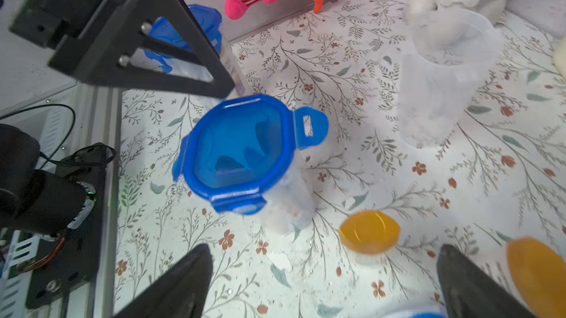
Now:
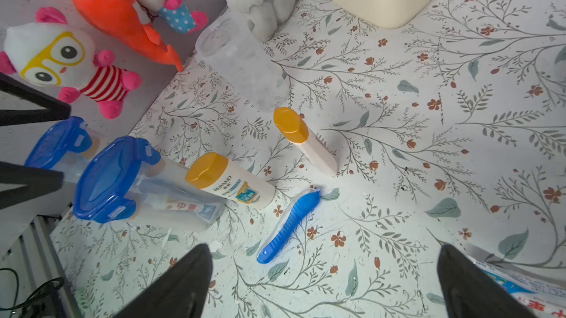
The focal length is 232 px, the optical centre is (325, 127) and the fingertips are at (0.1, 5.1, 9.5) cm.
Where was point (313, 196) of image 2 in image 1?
out of view
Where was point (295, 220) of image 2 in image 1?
out of view
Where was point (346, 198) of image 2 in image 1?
out of view
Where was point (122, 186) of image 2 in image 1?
[263, 182]
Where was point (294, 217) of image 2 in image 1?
out of view
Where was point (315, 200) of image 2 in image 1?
out of view
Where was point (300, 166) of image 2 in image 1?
[428, 253]
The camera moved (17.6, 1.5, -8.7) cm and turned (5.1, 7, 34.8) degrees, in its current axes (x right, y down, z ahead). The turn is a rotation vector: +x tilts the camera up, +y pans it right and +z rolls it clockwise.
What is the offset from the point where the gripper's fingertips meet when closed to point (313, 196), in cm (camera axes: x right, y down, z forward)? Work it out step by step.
Match in image 1: out of view, so can't triangulate
Depth ≈ 29.6 cm
Right of the camera ≈ -1.4 cm
Down from the camera ≈ 8.2 cm
Offset = (right, down, depth) - fingertips = (-1.4, 8.2, 29.6) - (0.1, 5.1, 9.5) = (-1.5, 3.1, 20.1) cm
Would closing now pinch that exact spot? no
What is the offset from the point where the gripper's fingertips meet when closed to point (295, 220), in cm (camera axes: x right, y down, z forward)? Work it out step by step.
Match in image 1: out of view, so can't triangulate
Depth ≈ 29.2 cm
Right of the camera ≈ -3.7 cm
Down from the camera ≈ 11.0 cm
Offset = (right, down, depth) - fingertips = (-3.7, 11.0, 29.2) - (0.1, 5.1, 9.5) = (-3.8, 5.9, 19.7) cm
Would closing now pinch that exact spot? no
